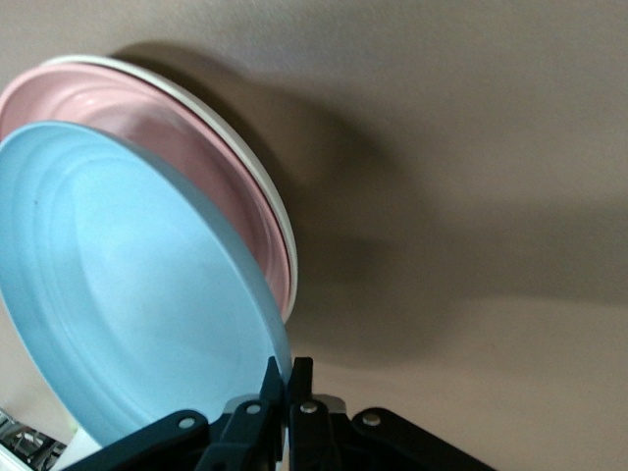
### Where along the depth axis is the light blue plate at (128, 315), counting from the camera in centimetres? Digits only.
21.6

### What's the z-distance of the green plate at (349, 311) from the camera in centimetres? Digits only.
No green plate visible.

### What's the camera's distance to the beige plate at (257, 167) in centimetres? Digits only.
17.5

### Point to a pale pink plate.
(196, 157)

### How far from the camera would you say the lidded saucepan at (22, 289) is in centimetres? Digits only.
Can't see any lidded saucepan.

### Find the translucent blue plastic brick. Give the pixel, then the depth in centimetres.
Translucent blue plastic brick not found.

